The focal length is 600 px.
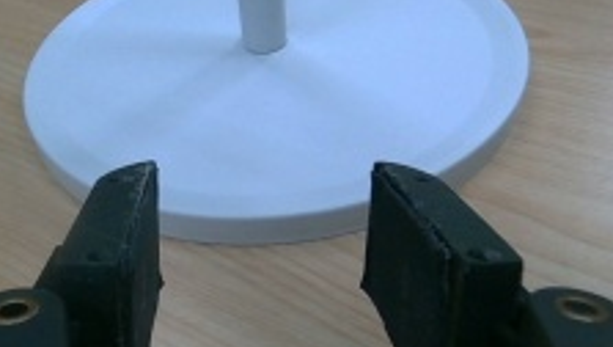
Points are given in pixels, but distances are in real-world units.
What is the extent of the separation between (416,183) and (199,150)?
4.95 inches

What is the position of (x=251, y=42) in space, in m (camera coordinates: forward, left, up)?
(0.251, 0.024, 0.055)

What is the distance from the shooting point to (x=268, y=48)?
0.252 m

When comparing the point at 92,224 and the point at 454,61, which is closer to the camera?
the point at 92,224

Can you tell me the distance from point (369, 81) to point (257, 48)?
0.166ft

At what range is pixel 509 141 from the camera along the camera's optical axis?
0.223 metres

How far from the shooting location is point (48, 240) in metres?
0.193

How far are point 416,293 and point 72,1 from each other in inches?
11.71

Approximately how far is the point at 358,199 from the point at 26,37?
208mm

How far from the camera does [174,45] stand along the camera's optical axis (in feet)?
0.862

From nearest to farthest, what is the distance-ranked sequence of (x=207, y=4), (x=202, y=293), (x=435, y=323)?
(x=435, y=323)
(x=202, y=293)
(x=207, y=4)

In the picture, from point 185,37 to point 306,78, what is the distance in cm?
6.6

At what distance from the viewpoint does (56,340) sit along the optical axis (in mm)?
61

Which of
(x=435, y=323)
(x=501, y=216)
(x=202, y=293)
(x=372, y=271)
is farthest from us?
(x=501, y=216)

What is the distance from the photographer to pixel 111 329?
0.234 feet

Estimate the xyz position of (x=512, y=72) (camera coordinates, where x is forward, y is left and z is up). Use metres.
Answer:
(0.234, -0.075, 0.037)

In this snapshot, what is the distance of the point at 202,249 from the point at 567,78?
159mm

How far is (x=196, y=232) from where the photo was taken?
18.9cm

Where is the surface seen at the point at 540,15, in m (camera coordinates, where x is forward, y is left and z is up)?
(0.285, -0.103, 0.071)

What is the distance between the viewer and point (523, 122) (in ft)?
0.755

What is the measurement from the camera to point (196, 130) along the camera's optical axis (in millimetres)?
218

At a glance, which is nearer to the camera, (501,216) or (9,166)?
(501,216)

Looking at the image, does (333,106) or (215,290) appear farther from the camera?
(333,106)
